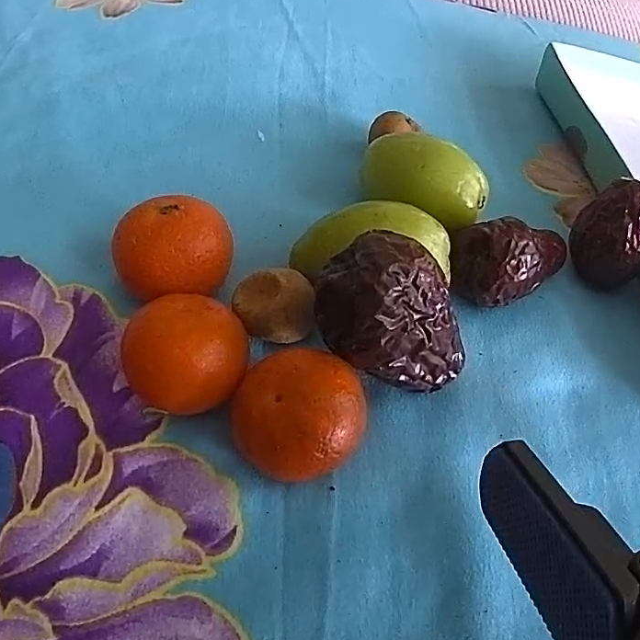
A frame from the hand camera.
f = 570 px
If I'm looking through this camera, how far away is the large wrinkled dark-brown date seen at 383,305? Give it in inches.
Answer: About 5.5 in.
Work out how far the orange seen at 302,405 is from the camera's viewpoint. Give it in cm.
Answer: It's about 13.8 cm away.
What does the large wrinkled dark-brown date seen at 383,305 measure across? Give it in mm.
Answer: It measures about 38 mm.
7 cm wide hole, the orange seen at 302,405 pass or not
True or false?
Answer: true
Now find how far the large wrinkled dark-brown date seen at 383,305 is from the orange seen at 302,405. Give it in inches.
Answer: Best guess: 1.3 in.
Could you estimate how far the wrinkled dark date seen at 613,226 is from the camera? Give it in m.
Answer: Depth: 0.180 m.
